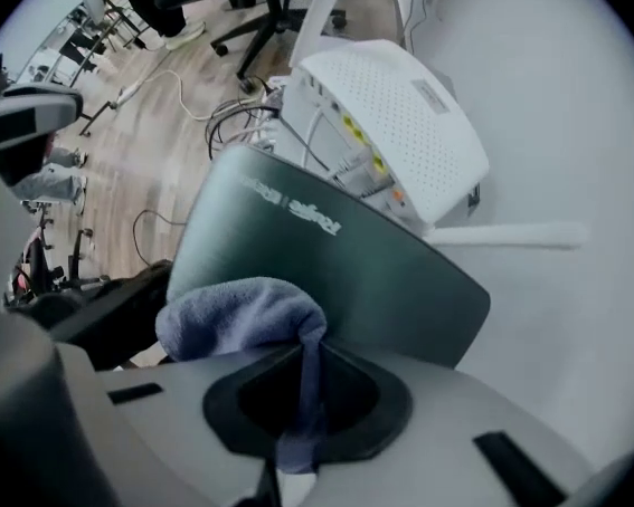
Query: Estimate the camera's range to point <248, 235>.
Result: Along the camera's viewing axis, point <248, 235> is 9.7 centimetres out.
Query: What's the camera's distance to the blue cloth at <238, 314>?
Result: The camera is separated from the blue cloth at <238, 314> by 9.9 centimetres.
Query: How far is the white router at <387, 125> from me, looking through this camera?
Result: Relative to the camera, the white router at <387, 125> sits at a depth of 10.4 centimetres.
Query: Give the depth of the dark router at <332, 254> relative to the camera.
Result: The z-distance from the camera to the dark router at <332, 254> is 10.0 centimetres.
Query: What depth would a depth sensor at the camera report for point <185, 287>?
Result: Measured from the camera, point <185, 287> is 9.8 centimetres away.
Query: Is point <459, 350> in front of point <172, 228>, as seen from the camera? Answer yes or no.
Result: yes
